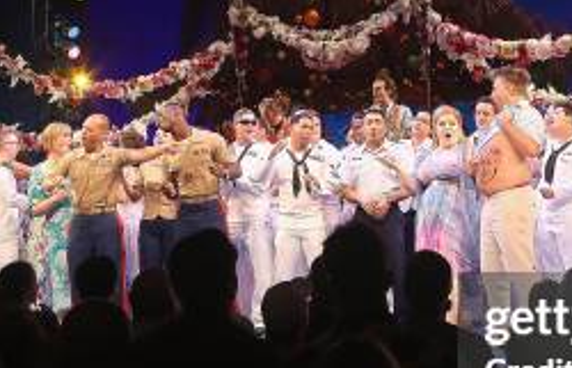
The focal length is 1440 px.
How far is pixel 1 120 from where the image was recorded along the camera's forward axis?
16.4 metres

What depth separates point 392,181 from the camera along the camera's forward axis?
456 inches

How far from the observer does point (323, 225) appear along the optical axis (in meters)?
12.2

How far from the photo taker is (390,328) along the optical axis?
4.49m

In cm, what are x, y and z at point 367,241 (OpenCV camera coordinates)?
(26, 18, 460)

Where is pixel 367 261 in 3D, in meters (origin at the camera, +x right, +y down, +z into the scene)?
(0.25, 0.24, 4.51)

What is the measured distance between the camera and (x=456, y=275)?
1114 centimetres

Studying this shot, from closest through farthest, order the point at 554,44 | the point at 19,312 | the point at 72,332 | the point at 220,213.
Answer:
the point at 72,332 → the point at 19,312 → the point at 220,213 → the point at 554,44

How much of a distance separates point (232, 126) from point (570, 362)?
1037 centimetres

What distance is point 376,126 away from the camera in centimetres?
1170

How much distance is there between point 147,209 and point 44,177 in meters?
1.36

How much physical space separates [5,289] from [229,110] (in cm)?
1020

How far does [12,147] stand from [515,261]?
5334mm

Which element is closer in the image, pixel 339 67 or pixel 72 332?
pixel 72 332

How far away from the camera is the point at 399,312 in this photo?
37.7 ft

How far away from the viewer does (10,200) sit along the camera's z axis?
1340 centimetres

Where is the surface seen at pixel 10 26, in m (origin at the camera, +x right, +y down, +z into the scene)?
(-3.17, -1.82, 16.74)

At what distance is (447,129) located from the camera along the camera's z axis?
11.4 metres

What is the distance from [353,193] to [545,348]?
23.9ft

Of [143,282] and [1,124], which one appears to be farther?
[1,124]

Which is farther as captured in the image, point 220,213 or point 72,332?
point 220,213

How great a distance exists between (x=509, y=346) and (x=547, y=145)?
6991 millimetres

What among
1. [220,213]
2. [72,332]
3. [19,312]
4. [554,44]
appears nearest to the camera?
[72,332]
